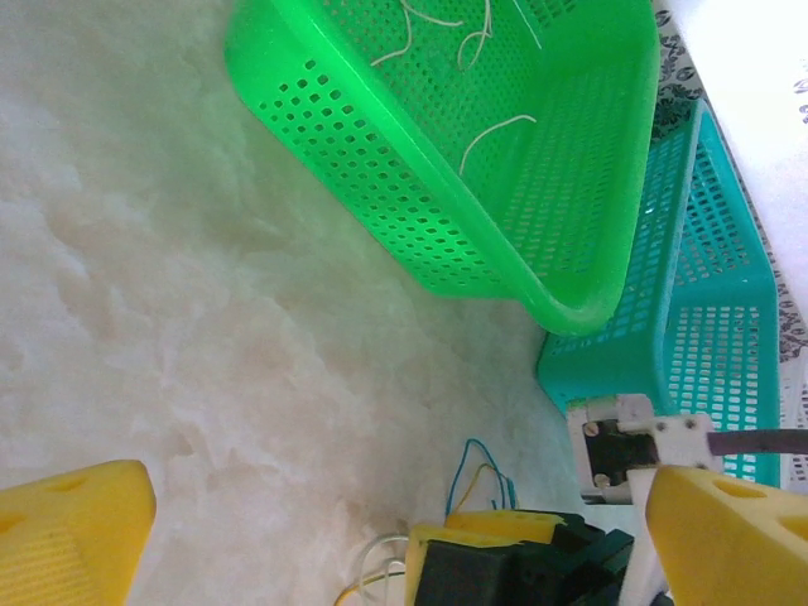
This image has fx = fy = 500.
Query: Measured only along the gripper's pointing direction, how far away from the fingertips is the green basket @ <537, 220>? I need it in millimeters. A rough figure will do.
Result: 262
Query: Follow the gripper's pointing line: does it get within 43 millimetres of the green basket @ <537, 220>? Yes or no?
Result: no
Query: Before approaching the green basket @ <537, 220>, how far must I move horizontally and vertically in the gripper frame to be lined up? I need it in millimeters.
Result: right 94, then down 23
